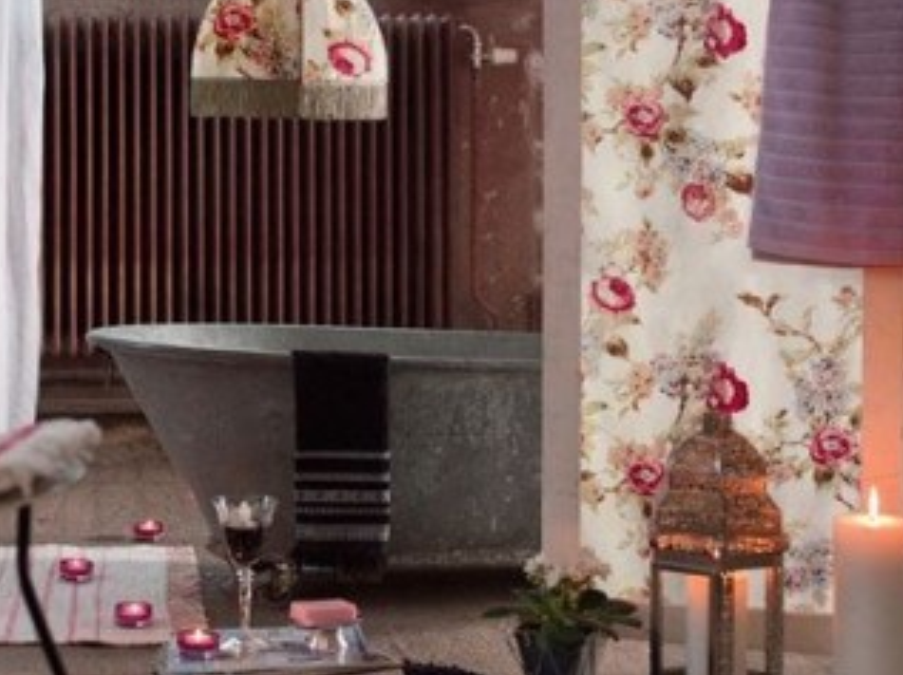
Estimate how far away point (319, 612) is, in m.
3.20
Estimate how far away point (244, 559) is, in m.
3.42
